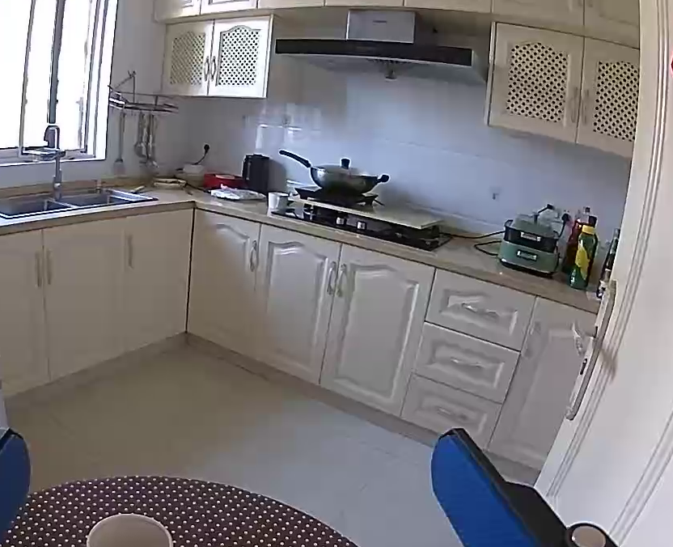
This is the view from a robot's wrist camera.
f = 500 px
Please report the distance between the lens and the point at x=124, y=143. Answer in meters. Format: JSON
Answer:
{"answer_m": 2.48}
The point at x=306, y=516 is how far from the camera, in meters? Format: JSON
Answer:
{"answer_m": 0.59}
Please tell me the depth of the point at x=628, y=472 as seen from the camera. Answer in meters. Format: JSON
Answer:
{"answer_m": 0.41}
Between the point at x=252, y=476 and the point at x=456, y=80, which is further from where the shot was taken? Format: JSON
Answer:
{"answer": "point at x=456, y=80"}
Which is closer to the camera if you compare the point at x=549, y=445 and the point at x=119, y=171? Format: JSON
Answer:
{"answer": "point at x=549, y=445"}
